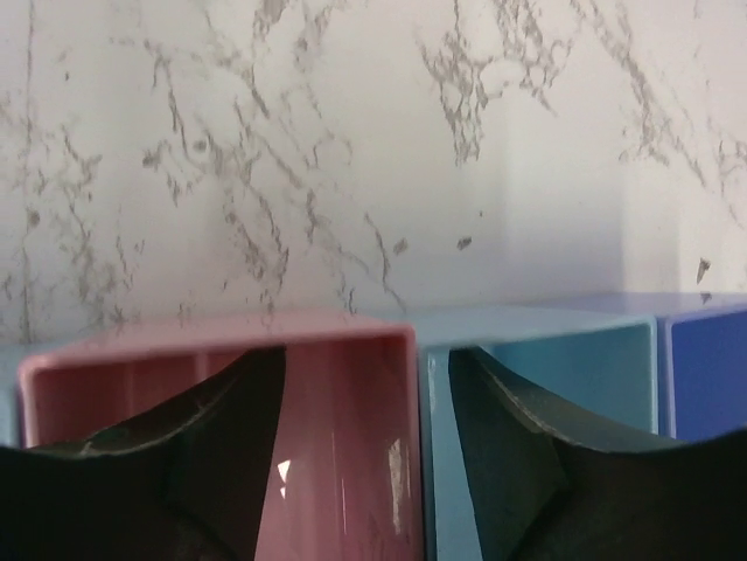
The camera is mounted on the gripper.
How far from the camera would you say the glossy pink bin at (343, 485) is? A rough figure will do.
Approximately 17 cm.
